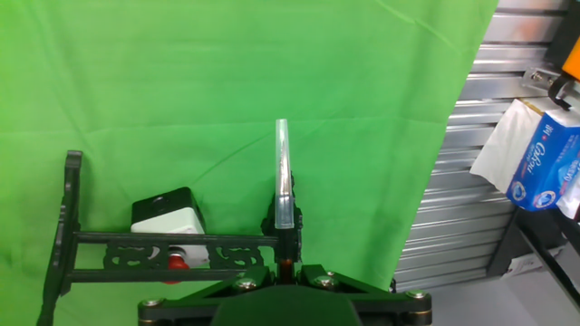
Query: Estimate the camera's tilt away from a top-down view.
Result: 42°
